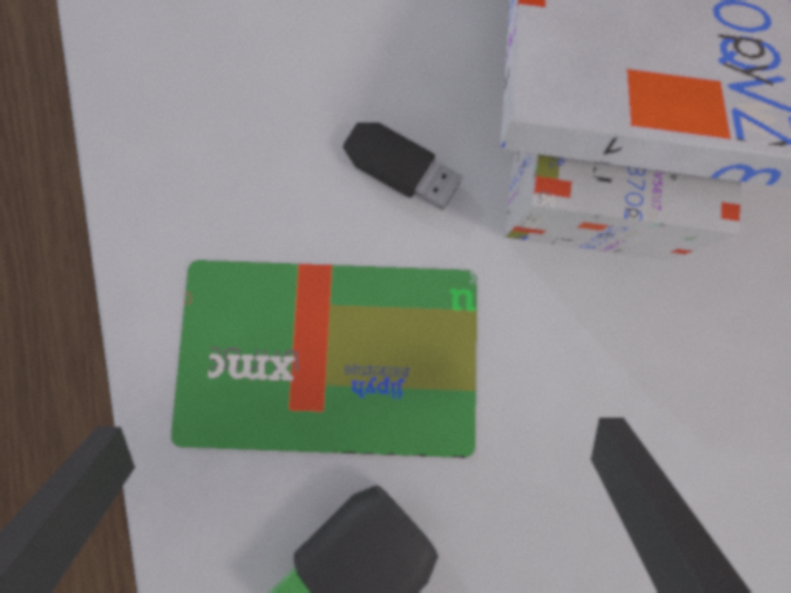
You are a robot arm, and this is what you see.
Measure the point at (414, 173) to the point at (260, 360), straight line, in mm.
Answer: 70 mm
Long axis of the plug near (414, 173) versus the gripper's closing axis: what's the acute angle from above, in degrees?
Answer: 32 deg
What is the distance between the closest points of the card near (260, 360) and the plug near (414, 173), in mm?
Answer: 17 mm
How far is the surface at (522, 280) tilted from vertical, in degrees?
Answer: 90 deg
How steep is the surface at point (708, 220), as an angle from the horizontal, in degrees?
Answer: 1 deg
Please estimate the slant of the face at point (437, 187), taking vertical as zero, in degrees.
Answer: 90 deg
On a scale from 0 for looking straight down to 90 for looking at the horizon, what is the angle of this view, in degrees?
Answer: 8 deg
